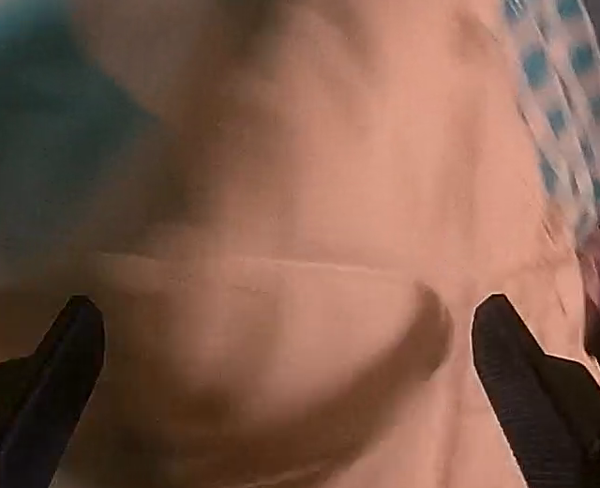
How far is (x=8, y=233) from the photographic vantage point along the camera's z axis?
126mm

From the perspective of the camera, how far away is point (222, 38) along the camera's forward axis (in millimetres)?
182

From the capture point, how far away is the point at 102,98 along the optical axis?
143 millimetres

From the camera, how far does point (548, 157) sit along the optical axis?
2.512ft

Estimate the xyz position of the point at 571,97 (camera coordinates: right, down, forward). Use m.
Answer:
(0.457, -0.232, 0.874)

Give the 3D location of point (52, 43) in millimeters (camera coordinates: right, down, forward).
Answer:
(-62, -48, 129)

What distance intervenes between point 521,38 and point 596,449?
2.487 feet

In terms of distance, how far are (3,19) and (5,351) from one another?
0.079 meters

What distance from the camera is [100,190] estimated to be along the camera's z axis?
0.143 meters

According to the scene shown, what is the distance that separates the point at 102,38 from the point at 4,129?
0.039 meters

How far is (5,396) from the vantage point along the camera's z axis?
0.081m

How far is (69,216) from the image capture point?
0.137 m

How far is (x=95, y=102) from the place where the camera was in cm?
14.1

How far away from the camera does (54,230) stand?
134 mm

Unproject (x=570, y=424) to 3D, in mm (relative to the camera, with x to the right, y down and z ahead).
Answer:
(42, 29, 80)
